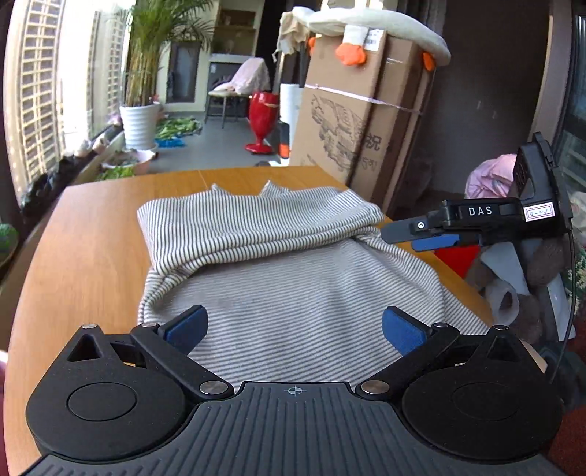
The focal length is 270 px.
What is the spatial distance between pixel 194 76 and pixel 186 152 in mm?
1987

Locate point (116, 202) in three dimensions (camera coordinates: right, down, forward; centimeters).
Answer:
(-27.1, -6.0, 35.2)

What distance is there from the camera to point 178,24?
1.49 metres

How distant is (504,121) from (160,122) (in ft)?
12.30

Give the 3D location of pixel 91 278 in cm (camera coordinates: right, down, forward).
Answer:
(-21.3, 3.8, 22.8)

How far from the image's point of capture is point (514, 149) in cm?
214.3

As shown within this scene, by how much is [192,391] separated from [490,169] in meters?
1.50

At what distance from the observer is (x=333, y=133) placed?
82.1 centimetres

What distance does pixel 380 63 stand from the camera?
0.57m

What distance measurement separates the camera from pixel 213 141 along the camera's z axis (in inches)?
94.77

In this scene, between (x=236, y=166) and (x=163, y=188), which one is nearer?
(x=163, y=188)

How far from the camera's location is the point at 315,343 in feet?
0.70

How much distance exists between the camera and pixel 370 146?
0.70 meters

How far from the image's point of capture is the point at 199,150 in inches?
85.30

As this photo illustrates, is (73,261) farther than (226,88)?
No

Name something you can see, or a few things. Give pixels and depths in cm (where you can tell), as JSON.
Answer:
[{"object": "wooden table", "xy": [84, 249], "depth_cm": 25.9}, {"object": "tall cardboard box", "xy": [359, 121], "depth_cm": 67.9}, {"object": "red stool", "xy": [262, 125], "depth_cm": 209.1}, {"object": "potted palm", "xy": [141, 121], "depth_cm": 161.2}, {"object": "striped shirt", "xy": [256, 227]}, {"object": "paper roll", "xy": [504, 300]}]

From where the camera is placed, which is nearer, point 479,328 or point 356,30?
point 479,328

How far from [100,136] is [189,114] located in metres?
2.27
